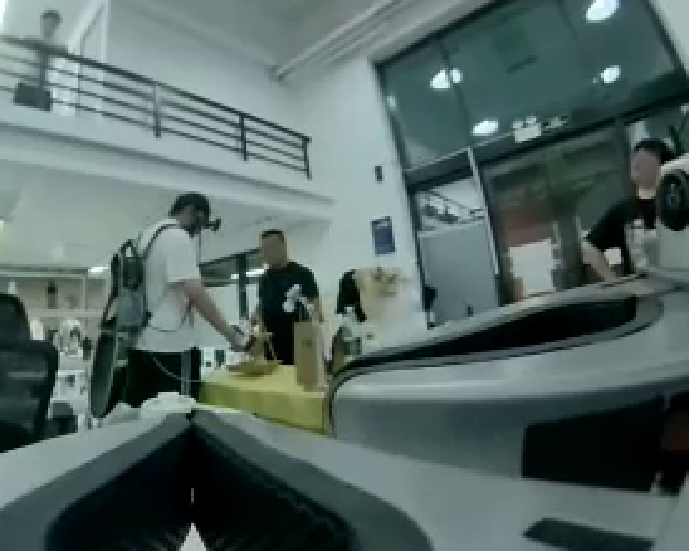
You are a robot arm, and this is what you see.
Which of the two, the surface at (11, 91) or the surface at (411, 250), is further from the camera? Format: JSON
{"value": "surface at (411, 250)"}

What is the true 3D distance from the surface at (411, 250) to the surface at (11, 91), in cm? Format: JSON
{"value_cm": 479}

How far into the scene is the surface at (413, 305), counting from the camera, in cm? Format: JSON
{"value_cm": 476}

